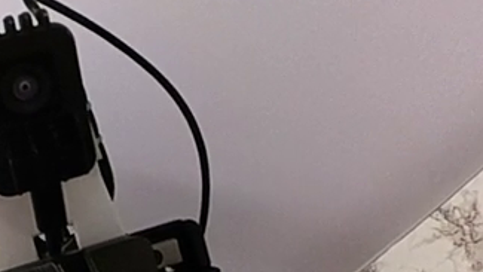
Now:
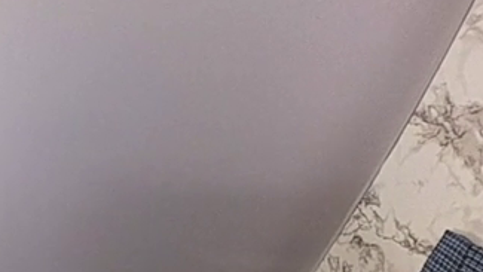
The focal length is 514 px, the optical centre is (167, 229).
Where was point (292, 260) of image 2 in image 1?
out of view
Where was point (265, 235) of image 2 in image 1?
out of view
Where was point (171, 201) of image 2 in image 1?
[183, 207]
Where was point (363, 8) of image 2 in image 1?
[425, 97]
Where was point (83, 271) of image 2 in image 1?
hidden
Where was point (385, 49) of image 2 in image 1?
[431, 143]
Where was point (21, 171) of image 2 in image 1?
hidden
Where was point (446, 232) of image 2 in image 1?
out of view
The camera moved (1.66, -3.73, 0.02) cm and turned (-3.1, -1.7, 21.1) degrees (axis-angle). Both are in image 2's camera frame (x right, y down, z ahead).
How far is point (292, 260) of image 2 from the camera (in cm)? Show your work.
Same point in image 1: out of view, so can't triangulate
Depth ~ 72.5 cm
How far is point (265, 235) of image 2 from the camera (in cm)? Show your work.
Same point in image 1: out of view, so can't triangulate
Depth ~ 70.6 cm
